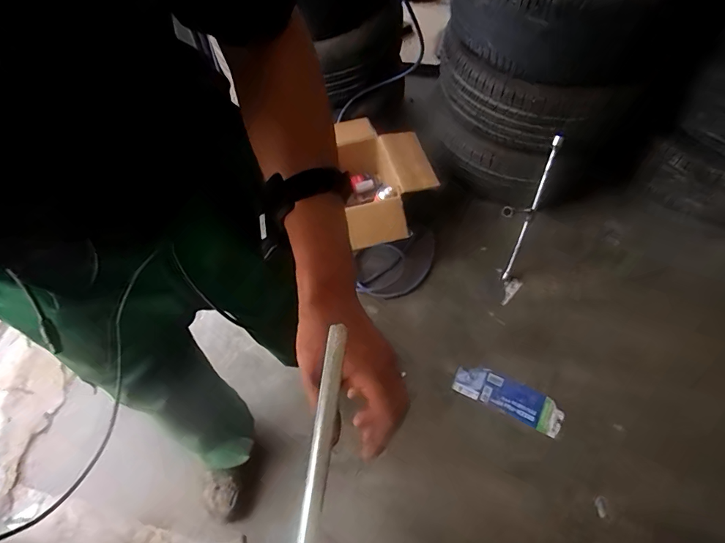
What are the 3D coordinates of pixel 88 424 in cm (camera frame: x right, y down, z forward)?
(-76.0, 42.6, 114.4)

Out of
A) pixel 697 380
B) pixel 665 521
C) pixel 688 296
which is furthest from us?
pixel 688 296

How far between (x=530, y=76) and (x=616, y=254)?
60.8 centimetres

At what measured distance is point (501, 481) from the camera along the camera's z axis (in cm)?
102.5

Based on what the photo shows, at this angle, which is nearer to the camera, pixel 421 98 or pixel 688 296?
pixel 688 296

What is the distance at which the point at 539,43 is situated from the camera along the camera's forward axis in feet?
3.288

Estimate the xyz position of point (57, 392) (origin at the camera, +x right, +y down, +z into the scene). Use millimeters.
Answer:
(-868, 345, 1172)

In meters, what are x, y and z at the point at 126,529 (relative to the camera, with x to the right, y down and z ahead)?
(-0.570, 0.623, 0.994)

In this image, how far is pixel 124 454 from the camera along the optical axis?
103.3 cm

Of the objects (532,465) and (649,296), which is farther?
(649,296)

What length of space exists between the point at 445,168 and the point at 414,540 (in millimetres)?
1111

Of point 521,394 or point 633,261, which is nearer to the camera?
point 521,394

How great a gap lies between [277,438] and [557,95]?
3.686 feet

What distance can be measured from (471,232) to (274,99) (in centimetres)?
102.4

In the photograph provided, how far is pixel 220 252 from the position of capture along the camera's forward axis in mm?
552

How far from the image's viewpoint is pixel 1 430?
1124mm

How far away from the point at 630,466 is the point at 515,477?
285 millimetres

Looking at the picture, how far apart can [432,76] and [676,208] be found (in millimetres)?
947

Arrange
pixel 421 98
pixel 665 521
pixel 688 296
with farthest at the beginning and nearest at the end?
1. pixel 421 98
2. pixel 688 296
3. pixel 665 521

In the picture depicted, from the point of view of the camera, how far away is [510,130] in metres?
1.164

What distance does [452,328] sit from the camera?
1.226 metres

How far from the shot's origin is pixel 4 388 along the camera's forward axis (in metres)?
1.176

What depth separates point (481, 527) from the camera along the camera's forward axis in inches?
38.25
